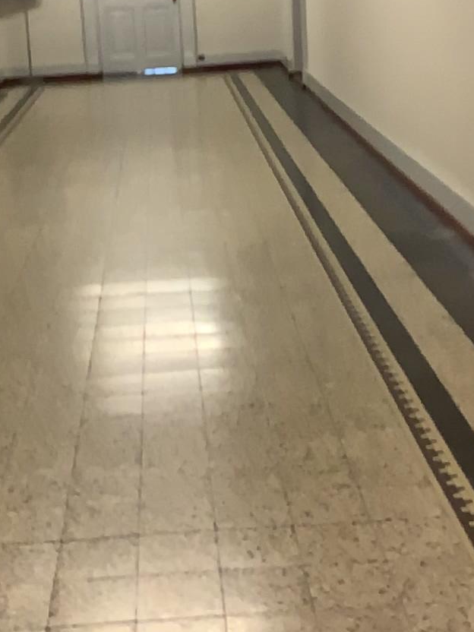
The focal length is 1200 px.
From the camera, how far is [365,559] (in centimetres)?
304

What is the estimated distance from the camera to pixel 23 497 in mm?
3437

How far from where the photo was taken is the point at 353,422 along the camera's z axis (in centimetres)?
387

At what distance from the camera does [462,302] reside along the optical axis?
16.0 ft

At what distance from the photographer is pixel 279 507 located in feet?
10.9
